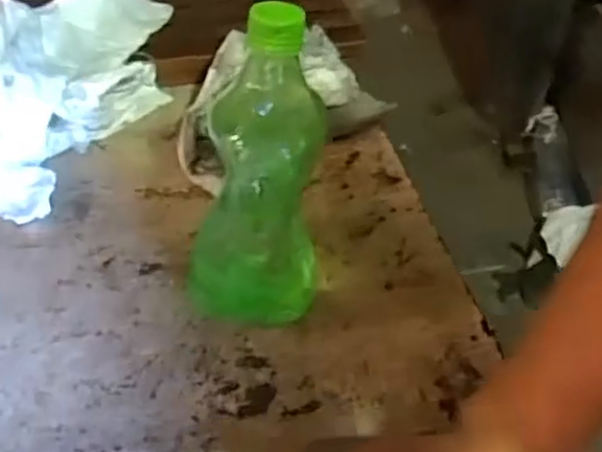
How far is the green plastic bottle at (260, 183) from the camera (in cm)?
44.0
